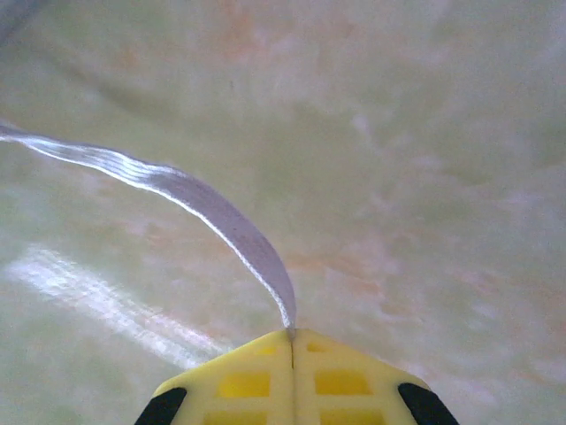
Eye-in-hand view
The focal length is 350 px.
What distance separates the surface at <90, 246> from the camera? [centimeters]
Approximately 15.9 cm.

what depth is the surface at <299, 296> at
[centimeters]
The depth is 16.0 cm.

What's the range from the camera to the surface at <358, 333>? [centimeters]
The camera is 16.2 cm from the surface at <358, 333>.

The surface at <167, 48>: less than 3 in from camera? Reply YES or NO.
NO

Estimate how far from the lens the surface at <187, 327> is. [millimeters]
Maybe 162 mm.

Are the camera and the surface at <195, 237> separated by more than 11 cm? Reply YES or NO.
YES

